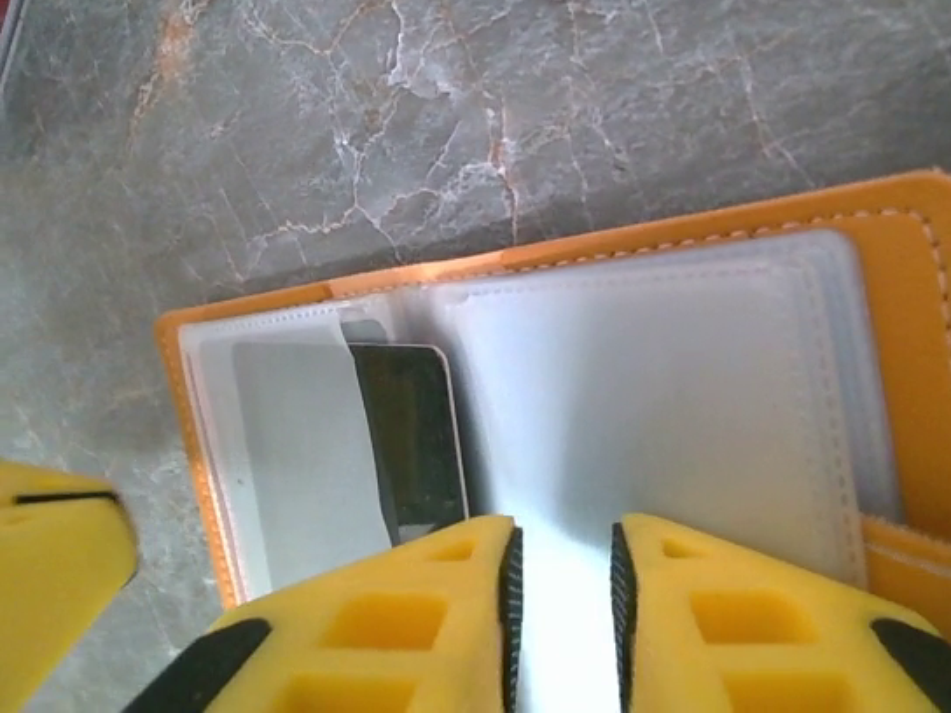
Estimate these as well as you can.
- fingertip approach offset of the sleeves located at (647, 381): 5mm.
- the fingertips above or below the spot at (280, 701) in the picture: Above.
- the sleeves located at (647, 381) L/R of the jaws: Right.
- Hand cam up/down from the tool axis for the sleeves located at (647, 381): Up.
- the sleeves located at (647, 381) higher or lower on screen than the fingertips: Higher.
